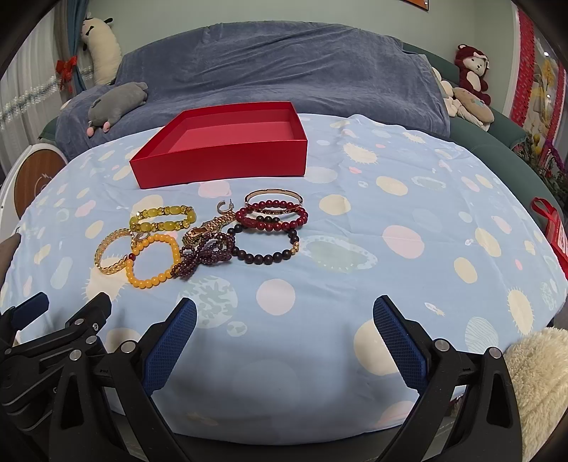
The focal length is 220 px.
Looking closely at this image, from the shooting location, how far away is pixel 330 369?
0.409 feet

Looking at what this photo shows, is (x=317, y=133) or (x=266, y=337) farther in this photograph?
(x=317, y=133)

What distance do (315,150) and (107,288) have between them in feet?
1.122

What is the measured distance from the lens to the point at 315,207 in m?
0.234

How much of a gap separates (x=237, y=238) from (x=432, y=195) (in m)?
0.272

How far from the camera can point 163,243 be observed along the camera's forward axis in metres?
0.199

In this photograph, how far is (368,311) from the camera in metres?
0.153

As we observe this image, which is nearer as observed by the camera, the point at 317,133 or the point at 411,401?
the point at 411,401

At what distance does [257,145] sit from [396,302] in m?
0.218

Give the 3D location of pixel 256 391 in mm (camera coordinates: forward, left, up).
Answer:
(115, 18, -97)

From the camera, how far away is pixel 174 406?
3.95 inches

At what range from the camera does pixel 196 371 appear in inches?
4.76

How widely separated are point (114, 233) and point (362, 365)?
0.944 feet

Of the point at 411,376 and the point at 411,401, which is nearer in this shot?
the point at 411,376

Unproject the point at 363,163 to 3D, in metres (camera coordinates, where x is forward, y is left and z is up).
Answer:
(0.310, -0.121, 0.116)

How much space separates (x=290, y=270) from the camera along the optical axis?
18.0 centimetres

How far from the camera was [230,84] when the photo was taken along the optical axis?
999mm

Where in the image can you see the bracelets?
[206,255]
